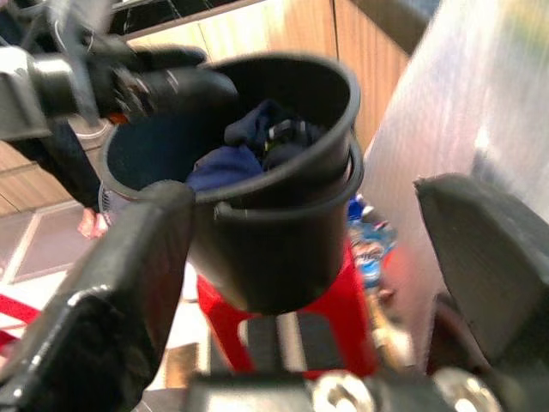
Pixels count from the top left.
(1) What's the camera's distance to the surface at column 499, row 202, in cm? Leave out the unit.
Solution: 7.3
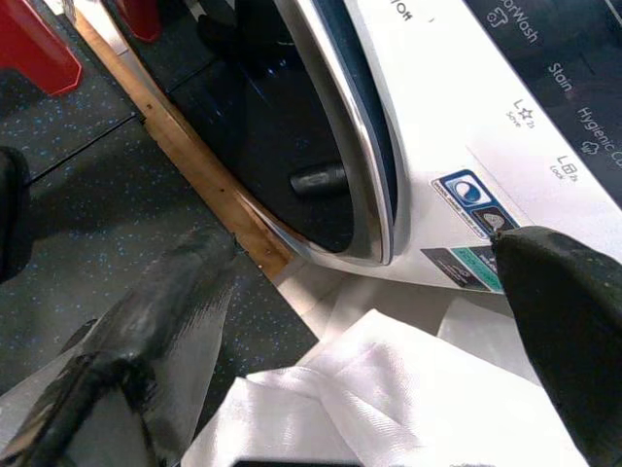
(2) What's the camera's distance to the surface at column 24, row 327, in cm? Leave out the unit.
Solution: 56.3
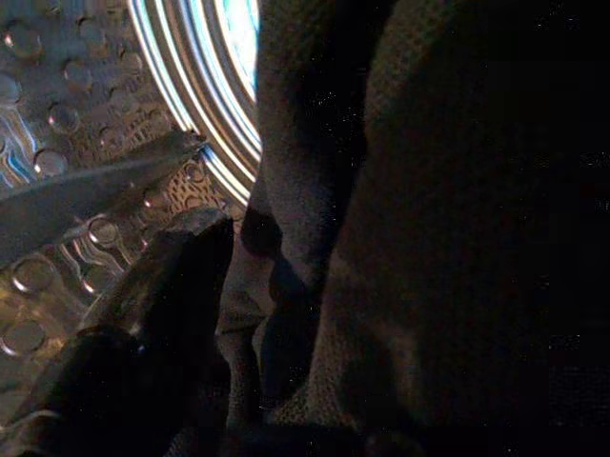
(3) What's the camera's distance to the surface at column 41, row 39, in cm? Leave out the unit.
Solution: 31.6
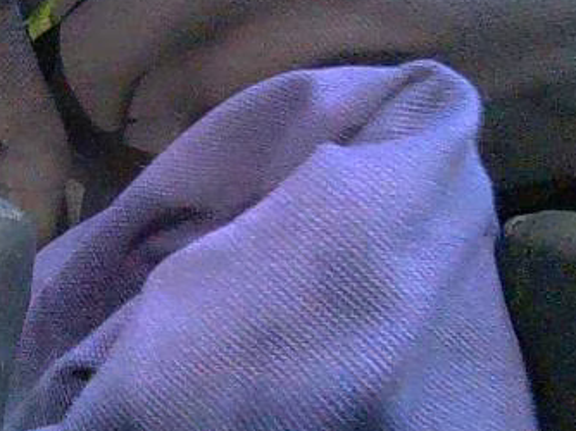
(4) What's the camera's distance to the surface at column 497, row 74, in cm? Leave out the unit.
Solution: 12.6
